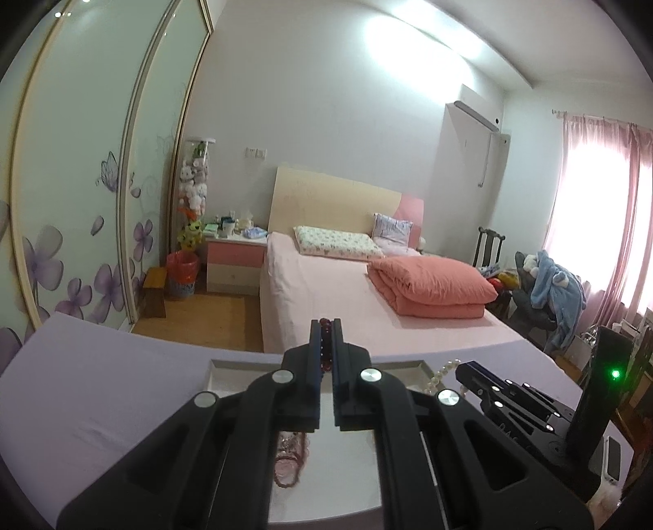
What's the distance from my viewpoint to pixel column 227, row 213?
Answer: About 1.99 m
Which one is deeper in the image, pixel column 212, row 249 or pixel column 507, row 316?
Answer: Pixel column 507, row 316
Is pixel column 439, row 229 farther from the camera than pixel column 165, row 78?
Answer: Yes
